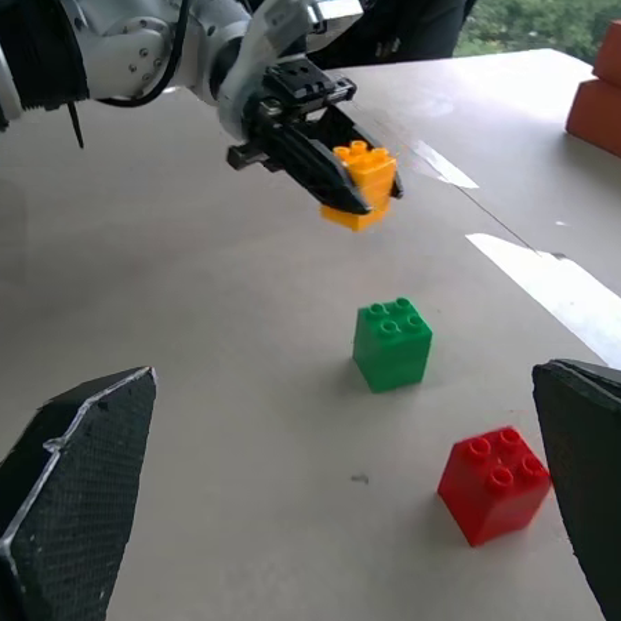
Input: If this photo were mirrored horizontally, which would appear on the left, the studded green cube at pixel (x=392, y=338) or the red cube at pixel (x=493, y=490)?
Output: The red cube.
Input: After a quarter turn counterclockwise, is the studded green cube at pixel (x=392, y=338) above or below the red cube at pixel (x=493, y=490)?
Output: Below.
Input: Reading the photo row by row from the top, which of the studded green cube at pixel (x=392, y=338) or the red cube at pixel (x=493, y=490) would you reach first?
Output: The studded green cube.
